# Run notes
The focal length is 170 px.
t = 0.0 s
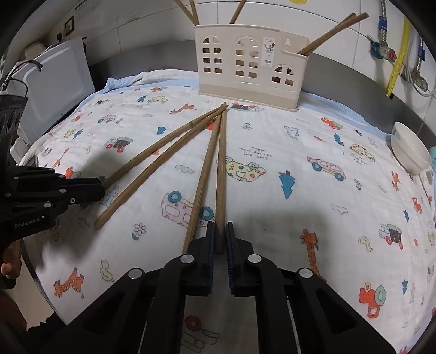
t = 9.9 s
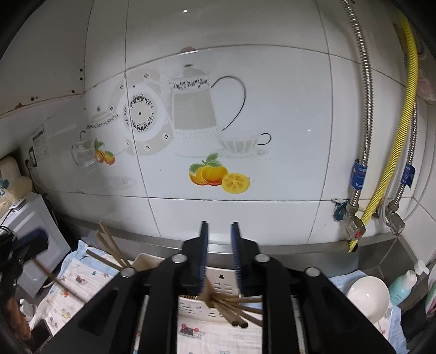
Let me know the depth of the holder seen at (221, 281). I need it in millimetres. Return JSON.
{"answer_mm": 260}
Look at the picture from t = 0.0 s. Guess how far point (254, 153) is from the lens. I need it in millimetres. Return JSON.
{"answer_mm": 179}
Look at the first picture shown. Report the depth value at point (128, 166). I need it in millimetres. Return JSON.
{"answer_mm": 169}
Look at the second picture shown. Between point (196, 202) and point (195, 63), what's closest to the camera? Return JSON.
{"answer": "point (195, 63)"}
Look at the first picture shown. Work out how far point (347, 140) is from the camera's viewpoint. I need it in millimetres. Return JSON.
{"answer_mm": 207}
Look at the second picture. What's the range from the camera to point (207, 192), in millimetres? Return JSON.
{"answer_mm": 289}
